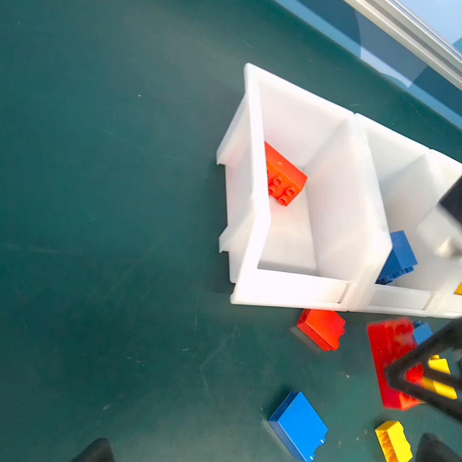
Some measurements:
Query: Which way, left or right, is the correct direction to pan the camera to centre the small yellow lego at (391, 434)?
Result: Right.
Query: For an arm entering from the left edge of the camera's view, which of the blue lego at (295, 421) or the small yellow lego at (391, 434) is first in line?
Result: The blue lego.
